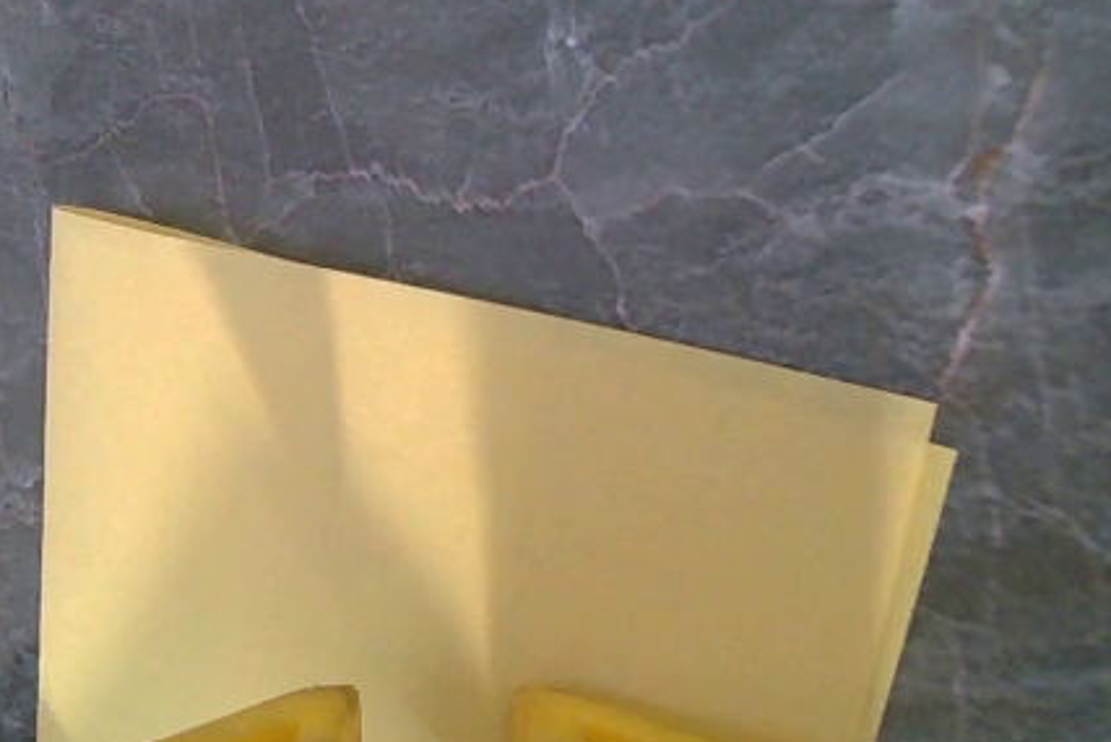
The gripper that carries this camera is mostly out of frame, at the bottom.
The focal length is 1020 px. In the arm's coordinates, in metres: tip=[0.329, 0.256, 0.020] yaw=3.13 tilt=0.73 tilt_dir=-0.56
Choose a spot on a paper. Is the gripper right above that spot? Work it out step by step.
Paper: at (420, 498)
Spot straight below the gripper: (466, 721)
Gap right in the image ~ -0.005 m
Gap up in the image ~ 0.021 m
Image right, in the arm's axes = (cos(yaw), sin(yaw)) = (cos(3.13), sin(3.13)) = (-1.000, 0.012)
Image up, in the arm's axes = (-sin(yaw), cos(yaw)) = (-0.012, -1.000)
Move = gap right * image right + gap up * image up = -0.005 * (-1.000, 0.012) + 0.021 * (-0.012, -1.000) = (0.005, -0.021) m
Target = tip + move = (0.329, 0.256) + (0.005, -0.021) = (0.334, 0.235) m
Length of the move = sqrt(0.005**2 + (-0.021)**2) = 0.022 m
Lined up (within 0.02 m)? 0.022 >= 0.02, so no
